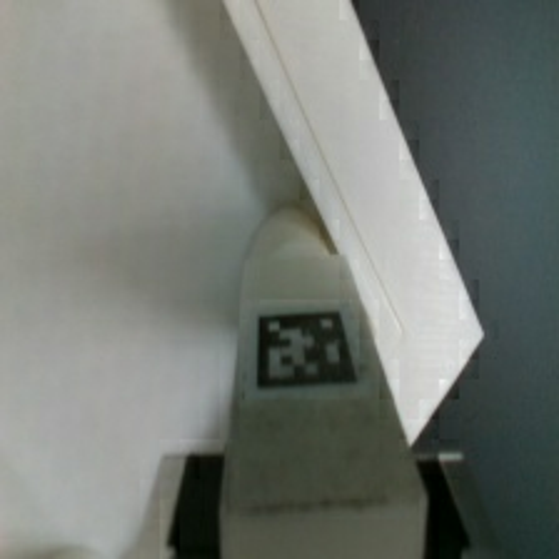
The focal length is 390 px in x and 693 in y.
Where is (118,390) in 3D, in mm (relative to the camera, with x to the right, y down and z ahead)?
(-62, 24, 147)

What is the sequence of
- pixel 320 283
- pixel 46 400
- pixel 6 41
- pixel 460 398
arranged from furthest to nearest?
pixel 460 398
pixel 46 400
pixel 6 41
pixel 320 283

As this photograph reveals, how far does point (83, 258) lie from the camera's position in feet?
0.453

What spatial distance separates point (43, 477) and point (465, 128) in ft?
0.579

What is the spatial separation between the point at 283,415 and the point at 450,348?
0.085m

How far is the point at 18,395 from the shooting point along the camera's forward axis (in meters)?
0.144

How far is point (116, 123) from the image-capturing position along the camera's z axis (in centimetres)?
13.2

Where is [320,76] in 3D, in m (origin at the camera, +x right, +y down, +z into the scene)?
(0.010, -0.032, 0.111)

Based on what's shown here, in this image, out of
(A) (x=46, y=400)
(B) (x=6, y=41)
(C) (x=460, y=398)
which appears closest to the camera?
(B) (x=6, y=41)

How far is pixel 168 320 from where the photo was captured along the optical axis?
0.476ft

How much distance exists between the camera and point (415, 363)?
13.0 cm

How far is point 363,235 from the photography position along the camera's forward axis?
0.396ft

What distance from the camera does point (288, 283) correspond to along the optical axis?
3.66 inches

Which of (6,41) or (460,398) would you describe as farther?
(460,398)

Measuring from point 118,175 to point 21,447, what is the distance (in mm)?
70

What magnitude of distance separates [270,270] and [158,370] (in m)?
0.070

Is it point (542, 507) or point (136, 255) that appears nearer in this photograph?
point (136, 255)

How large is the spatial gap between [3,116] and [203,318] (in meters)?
0.074

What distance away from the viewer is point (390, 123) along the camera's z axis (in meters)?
0.116

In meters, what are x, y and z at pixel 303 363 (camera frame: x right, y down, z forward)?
(0.004, 0.009, 0.075)

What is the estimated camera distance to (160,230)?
139 millimetres

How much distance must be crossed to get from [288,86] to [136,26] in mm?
54

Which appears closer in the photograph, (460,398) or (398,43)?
(398,43)
